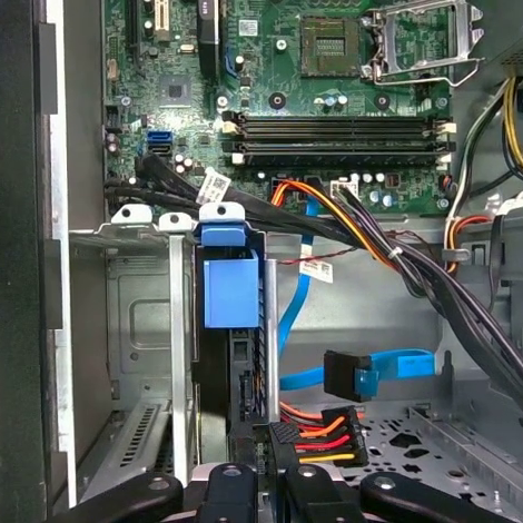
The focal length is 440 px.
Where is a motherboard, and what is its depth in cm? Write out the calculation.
Position in the image: (256, 91)
Endpoints: (105, 107), (449, 107)
Size in the image = 449 − 105 = 344 px
Physical size ≈ 24.4 cm
Depth = focal length × physical size / size in the image = 440 × 24.4 / 344 = 31.2 cm
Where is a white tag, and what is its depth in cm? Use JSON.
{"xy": [318, 269], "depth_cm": 27.1}
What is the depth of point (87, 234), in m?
0.171
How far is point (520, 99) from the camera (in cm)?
32.9
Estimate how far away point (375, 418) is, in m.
0.326
